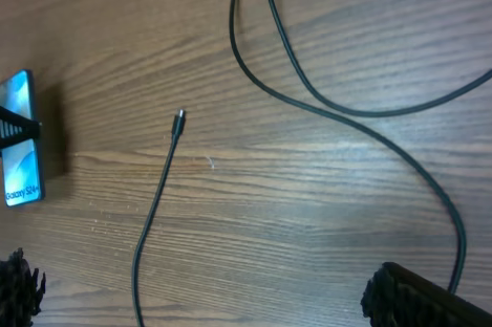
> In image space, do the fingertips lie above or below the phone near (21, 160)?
The fingertips appear below the phone near (21, 160) in the camera image.
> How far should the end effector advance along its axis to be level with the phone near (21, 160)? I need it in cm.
Around 28.8 cm to go.
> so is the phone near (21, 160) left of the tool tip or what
yes
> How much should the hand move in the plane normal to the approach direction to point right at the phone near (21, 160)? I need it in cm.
It's 22.7 cm left and 10.3 cm down.
